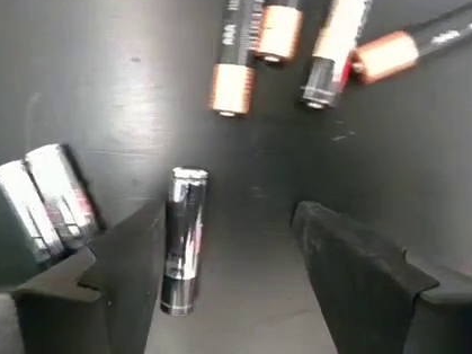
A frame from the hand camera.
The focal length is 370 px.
Prompt: Counting pixel columns from the left edge, does the black-and-copper Duracell battery at 395,51 come after the middle column?
Response: Yes

Prompt: Is less or more of the small dark battery at 338,36 found on the photo's left half than on its right half?
Response: Less

